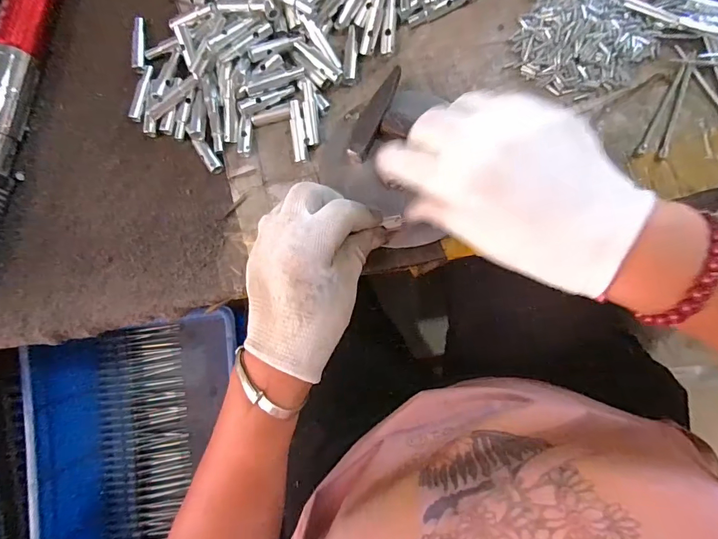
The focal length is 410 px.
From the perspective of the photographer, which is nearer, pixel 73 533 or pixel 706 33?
pixel 706 33

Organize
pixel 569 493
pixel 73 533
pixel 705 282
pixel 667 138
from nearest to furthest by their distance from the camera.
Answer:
pixel 705 282 → pixel 569 493 → pixel 667 138 → pixel 73 533

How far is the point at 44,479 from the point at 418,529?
545 mm

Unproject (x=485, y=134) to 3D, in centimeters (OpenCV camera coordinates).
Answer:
(6.5, -7.0, 21.5)

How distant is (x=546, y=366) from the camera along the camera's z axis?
501mm

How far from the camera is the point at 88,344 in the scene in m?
0.582

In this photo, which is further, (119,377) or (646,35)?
(119,377)

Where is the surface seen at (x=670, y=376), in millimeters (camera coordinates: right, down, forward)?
(332, 115, 455)

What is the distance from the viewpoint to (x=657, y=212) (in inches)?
8.19

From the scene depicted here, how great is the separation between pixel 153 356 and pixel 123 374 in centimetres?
5.0

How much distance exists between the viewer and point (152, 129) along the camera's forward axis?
351mm

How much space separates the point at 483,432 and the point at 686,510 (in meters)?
0.123

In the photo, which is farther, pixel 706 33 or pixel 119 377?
pixel 119 377

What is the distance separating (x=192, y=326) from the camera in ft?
2.139

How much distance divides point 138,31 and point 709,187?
48.8 centimetres

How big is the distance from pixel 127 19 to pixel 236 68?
13.4 cm

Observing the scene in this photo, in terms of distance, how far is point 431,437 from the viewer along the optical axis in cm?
33.4

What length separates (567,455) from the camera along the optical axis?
260 mm

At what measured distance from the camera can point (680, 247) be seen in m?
0.204

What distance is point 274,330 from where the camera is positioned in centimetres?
26.7

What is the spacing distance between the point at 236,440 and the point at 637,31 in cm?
42.7

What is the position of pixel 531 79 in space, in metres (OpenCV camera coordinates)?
(0.141, -0.156, 0.340)

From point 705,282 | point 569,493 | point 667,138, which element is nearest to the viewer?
point 705,282
